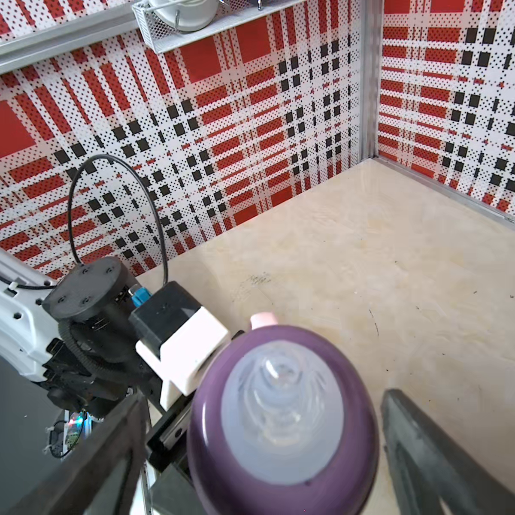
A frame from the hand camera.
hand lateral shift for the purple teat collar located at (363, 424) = right: 3.2 cm
